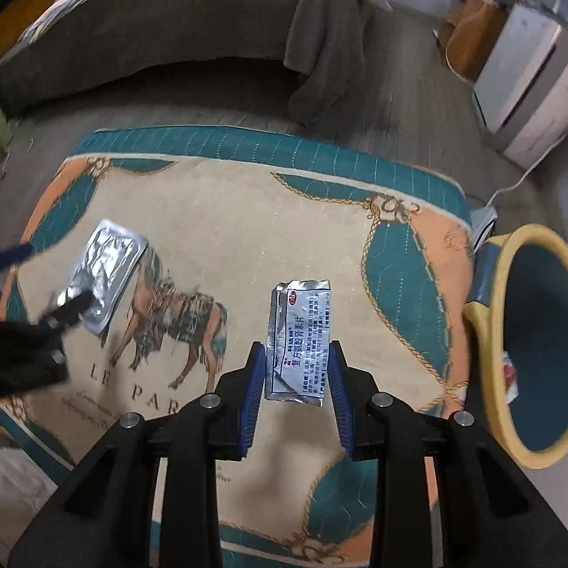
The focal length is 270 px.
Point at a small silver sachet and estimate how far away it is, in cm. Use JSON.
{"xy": [302, 323], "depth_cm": 12.1}
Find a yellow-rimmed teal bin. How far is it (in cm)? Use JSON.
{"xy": [494, 385], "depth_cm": 15.0}
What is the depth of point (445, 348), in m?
0.184
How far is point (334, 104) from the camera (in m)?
0.617
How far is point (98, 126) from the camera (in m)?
0.577
